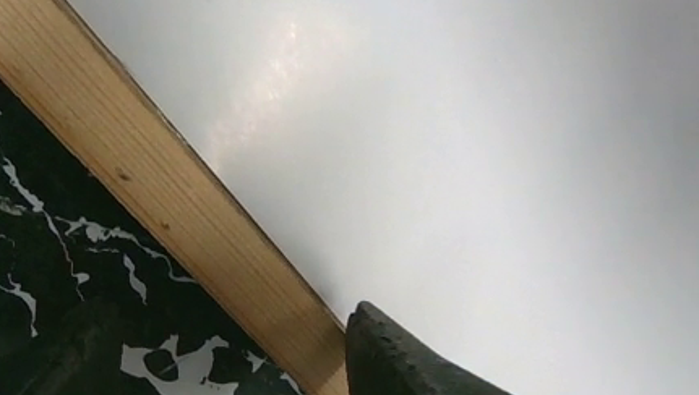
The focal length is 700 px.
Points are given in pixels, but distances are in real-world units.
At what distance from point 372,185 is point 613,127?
68 millimetres

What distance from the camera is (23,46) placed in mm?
109

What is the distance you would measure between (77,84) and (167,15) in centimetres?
2.4

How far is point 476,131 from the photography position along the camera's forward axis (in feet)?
0.562

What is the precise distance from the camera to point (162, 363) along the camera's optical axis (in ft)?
0.506

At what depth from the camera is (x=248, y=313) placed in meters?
0.145

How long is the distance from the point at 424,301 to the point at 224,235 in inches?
2.48

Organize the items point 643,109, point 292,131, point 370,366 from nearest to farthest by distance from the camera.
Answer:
point 370,366, point 292,131, point 643,109

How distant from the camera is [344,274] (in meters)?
0.166

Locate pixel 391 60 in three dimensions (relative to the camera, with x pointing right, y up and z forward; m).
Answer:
(0.008, 0.029, 0.152)

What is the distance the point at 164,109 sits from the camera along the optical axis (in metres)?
0.133

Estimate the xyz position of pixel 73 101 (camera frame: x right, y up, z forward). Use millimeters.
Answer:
(-47, 17, 115)

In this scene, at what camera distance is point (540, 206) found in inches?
7.31

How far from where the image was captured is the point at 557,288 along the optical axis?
196 mm

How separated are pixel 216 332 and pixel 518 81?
0.091 metres

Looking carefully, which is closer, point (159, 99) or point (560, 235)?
point (159, 99)

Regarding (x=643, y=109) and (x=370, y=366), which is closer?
(x=370, y=366)

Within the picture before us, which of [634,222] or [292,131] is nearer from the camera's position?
[292,131]

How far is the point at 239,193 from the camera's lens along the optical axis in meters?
0.145

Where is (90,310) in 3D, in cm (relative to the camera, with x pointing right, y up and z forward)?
(-5.0, -2.2, 12.9)

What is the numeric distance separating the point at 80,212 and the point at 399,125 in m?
0.071

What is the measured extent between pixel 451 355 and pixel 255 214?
2.81 inches

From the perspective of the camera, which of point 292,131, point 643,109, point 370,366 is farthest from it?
point 643,109
